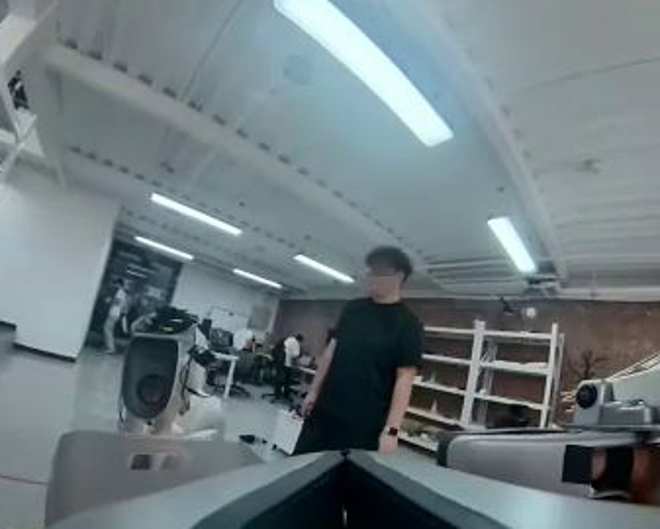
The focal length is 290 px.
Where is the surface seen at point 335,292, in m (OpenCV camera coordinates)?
(0.112, 0.555, 5.788)

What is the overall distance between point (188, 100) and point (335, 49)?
172.1cm

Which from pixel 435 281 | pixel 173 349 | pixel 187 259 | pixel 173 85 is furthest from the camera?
pixel 187 259

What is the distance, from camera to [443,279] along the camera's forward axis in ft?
15.240

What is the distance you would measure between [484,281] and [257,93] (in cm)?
381.6

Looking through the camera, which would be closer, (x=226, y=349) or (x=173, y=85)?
(x=173, y=85)

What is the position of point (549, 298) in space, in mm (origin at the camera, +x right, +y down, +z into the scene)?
(3228, 425, 3733)

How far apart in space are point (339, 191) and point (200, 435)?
282.7 cm

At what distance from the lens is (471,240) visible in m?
3.688

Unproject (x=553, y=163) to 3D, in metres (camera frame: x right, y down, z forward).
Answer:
(1.804, -0.884, 2.061)

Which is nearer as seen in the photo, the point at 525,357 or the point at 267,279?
the point at 525,357

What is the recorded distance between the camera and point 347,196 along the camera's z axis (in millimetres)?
3513

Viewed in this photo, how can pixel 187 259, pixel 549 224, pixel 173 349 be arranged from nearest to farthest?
pixel 173 349 < pixel 549 224 < pixel 187 259

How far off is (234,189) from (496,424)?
4257 millimetres

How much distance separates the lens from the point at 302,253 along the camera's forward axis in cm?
500.4

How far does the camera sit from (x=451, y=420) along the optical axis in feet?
11.869

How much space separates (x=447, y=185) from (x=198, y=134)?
239.7 centimetres

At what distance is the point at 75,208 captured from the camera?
4355mm

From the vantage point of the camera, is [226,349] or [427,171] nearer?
[427,171]

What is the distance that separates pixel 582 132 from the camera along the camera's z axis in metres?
1.676

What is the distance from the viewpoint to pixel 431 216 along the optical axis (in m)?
3.453

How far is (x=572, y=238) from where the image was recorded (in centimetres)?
285.4

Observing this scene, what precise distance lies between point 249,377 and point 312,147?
4.513 metres
